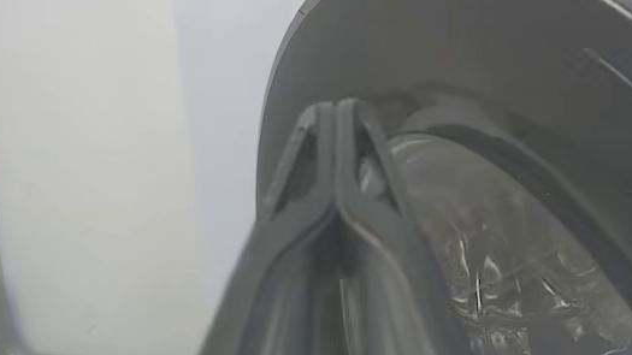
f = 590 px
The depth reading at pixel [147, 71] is 114.2 cm.
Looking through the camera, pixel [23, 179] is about 125.4 cm away.
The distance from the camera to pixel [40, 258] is 129.5 cm.
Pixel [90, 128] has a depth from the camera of 119.6 cm.
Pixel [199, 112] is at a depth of 50.9 cm.
